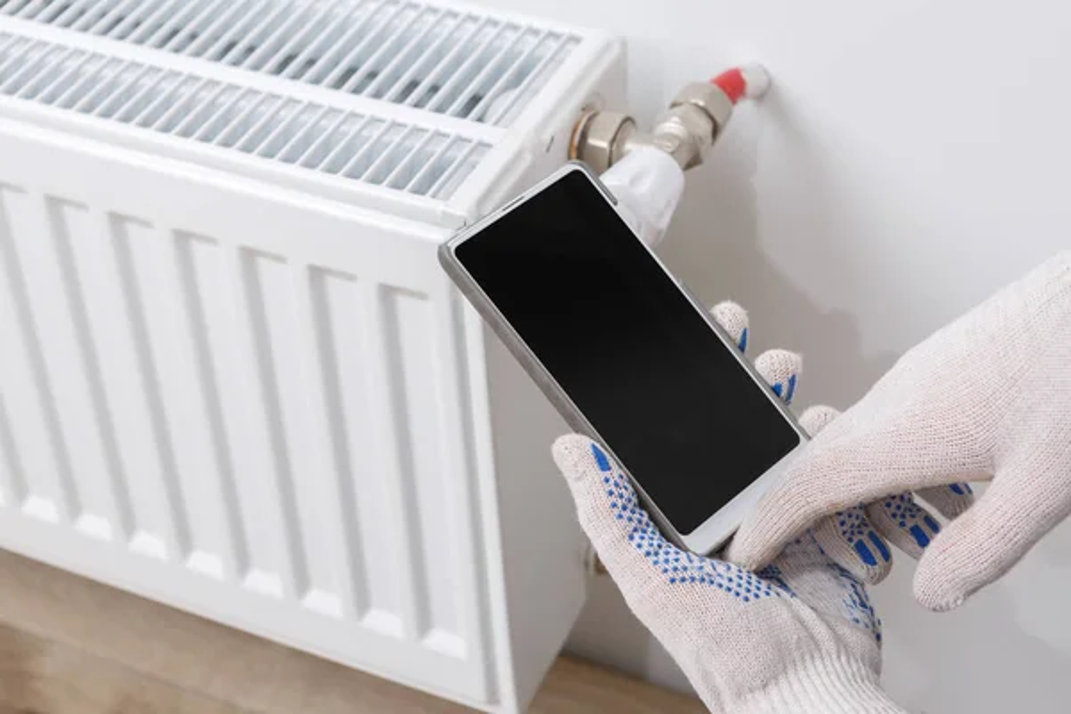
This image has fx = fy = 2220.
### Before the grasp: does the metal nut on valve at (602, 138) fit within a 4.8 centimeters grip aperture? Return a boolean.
true

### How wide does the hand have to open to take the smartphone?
about 6.8 centimeters

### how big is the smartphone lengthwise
about 15.1 centimeters

